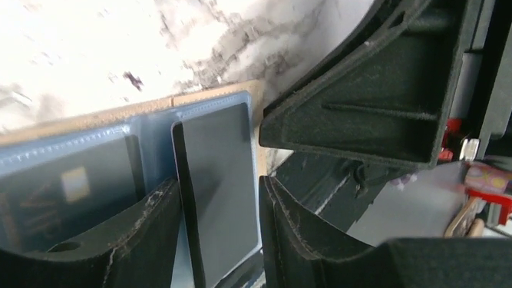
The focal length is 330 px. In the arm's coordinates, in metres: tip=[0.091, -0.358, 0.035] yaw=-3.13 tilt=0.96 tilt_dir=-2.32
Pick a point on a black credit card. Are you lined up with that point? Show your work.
Black credit card: at (51, 200)
Going straight down, the gripper lands at: (199, 175)
Error right in the image ~ -0.064 m
Error up in the image ~ 0.006 m, after correcting for the viewing angle (in raw pixels, the point is below the landing spot)
Image right, in the arm's axes = (cos(yaw), sin(yaw)) = (cos(-3.13), sin(-3.13)) = (-1.000, -0.012)
Image up, in the arm's axes = (-sin(yaw), cos(yaw)) = (0.012, -1.000)
Move = error right * image right + error up * image up = -0.064 * (-1.000, -0.012) + 0.006 * (0.012, -1.000) = (0.064, -0.005) m
Target = tip + move = (0.091, -0.358) + (0.064, -0.005) = (0.155, -0.363) m
Length of the move = sqrt(0.064**2 + (-0.005)**2) = 0.064 m
Lined up (within 0.02 m)? 0.064 >= 0.02, so no
